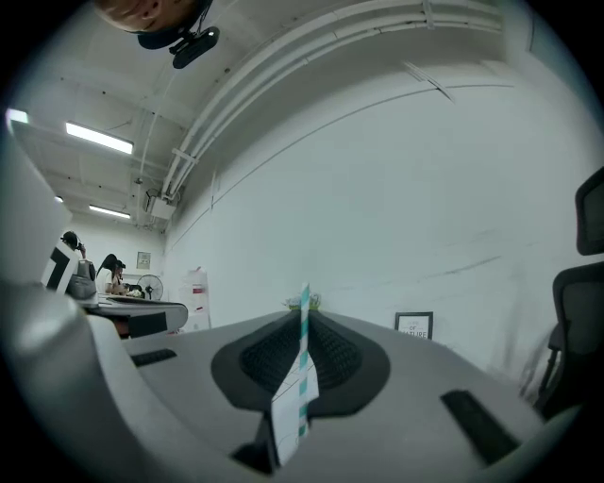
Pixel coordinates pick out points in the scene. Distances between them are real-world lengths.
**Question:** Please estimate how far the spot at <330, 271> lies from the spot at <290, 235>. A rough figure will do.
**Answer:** ~36 cm

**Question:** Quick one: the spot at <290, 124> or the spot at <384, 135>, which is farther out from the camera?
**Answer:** the spot at <290, 124>

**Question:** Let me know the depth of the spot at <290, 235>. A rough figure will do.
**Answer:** ~93 cm

